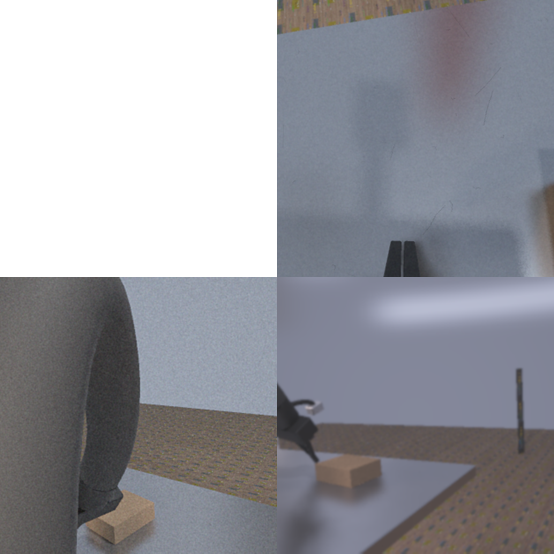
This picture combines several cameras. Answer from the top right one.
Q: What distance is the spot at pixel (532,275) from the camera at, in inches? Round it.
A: The camera is 6 in from the spot at pixel (532,275).
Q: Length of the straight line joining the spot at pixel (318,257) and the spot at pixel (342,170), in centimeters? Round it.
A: About 5 cm apart.
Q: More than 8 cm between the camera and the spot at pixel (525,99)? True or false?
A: true
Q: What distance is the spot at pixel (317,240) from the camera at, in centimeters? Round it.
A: Around 15 cm.
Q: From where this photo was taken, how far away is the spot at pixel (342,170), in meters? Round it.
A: 0.17 m.
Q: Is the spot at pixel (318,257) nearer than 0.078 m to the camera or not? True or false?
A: false
